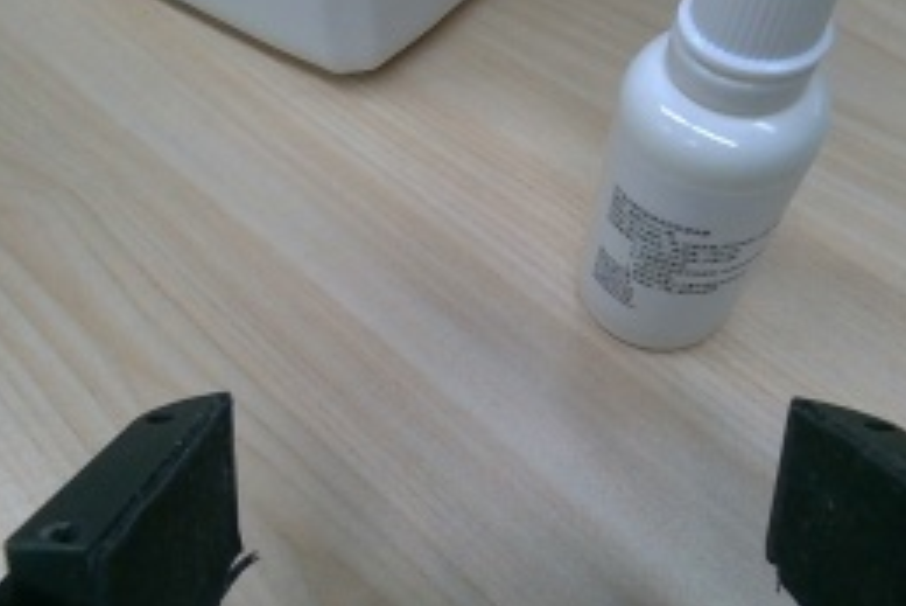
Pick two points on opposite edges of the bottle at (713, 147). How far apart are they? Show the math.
Real size ~ 2.8 cm
Edges: (616, 125), (807, 169)
Size in the image = sqrt((807 - 616)**2 + (169 - 125)**2) = 196 px
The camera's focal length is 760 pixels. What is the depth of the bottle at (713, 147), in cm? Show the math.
Depth = focal length * real size / size in the image = 760 * 2.8 / 196 = 10.9 cm
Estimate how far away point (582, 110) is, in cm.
18.1
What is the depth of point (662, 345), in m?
0.146
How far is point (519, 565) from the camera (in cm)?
12.9
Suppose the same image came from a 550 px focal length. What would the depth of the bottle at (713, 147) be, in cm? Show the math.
Depth = focal length * real size / size in the image = 550 * 2.8 / 196 = 7.9 cm
